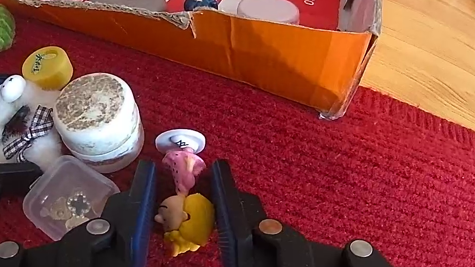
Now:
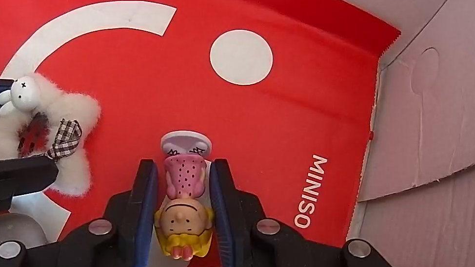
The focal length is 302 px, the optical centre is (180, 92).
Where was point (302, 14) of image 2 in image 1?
out of view
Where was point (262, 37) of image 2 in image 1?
out of view
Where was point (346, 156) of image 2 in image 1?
out of view
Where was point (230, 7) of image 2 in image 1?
out of view
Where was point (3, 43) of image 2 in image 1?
out of view
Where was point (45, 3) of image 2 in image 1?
out of view
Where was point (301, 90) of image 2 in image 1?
out of view
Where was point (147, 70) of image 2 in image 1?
out of view
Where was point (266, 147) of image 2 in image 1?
out of view
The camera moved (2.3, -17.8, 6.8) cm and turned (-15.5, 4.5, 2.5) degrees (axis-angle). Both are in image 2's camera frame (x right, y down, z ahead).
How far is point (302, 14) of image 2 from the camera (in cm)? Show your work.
In image 1: out of view, so can't triangulate
Estimated depth ≈ 14.9 cm
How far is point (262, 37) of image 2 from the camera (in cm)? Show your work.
In image 1: out of view, so can't triangulate
Estimated depth ≈ 15.3 cm
